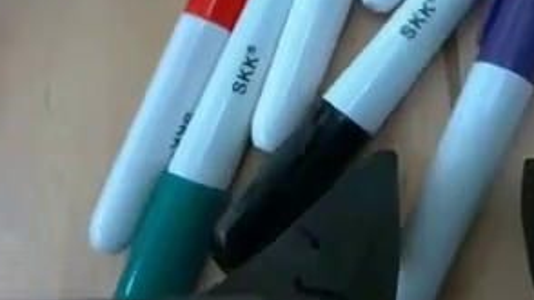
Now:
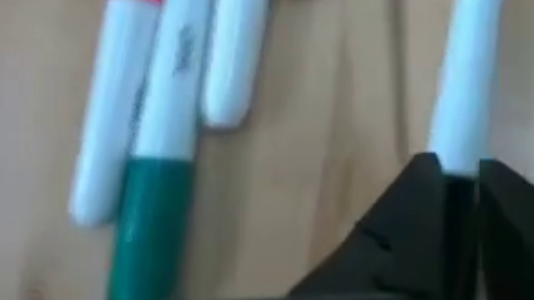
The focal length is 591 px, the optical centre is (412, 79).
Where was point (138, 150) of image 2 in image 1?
[170, 173]
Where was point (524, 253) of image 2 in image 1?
on the gripper
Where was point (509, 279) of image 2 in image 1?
on the gripper
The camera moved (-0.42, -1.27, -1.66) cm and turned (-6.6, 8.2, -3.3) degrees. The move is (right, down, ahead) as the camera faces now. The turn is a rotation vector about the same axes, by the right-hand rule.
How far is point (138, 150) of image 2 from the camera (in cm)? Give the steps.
Same point in image 1: (170, 173)
Lens distortion: small
With the camera's turn undone = (170, 173) rotated by (6.6, -8.2, 3.3) degrees = (64, 91)
Parallax in x = 64 - 138 = -74 px
Pixels from centre = 64 - 412 = -348 px
Depth = (focal length × move right - pixels from centre × move ahead) / parallax = (591 × (-0.42) - (-348) × (-1.66)) / (-74) = (-248.22 - 577.68) / (-74) = -825.9 / (-74) = 11.2 cm
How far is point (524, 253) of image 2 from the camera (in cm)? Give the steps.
Same point in image 1: it moves with the camera, so can't triangulate
Estimated depth ≈ 7.5 cm
